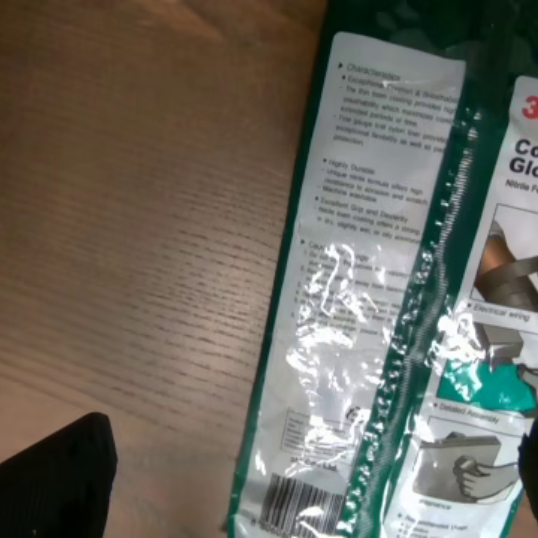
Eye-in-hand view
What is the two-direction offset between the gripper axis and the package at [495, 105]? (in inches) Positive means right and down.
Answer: [2.6, -1.9]
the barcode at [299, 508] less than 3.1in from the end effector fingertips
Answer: No.
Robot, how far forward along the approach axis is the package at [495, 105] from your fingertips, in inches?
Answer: 4.5
